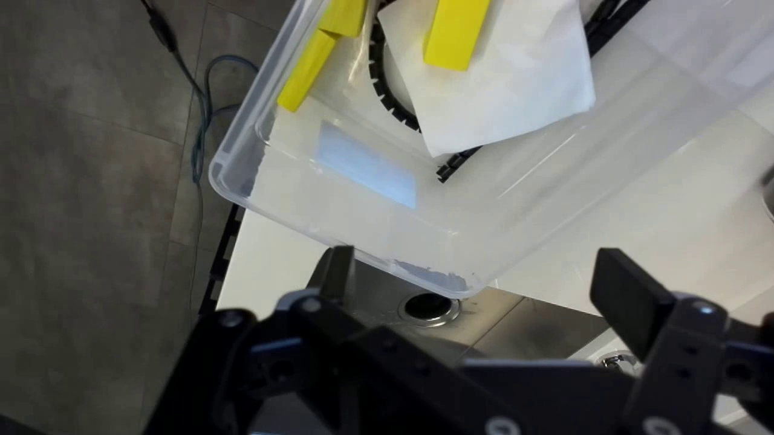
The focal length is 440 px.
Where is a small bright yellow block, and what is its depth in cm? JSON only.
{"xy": [458, 23], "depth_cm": 27.2}
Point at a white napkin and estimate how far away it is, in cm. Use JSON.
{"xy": [525, 85], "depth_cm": 32.0}
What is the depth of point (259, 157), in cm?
28.0
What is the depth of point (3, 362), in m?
2.211
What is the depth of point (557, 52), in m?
0.305
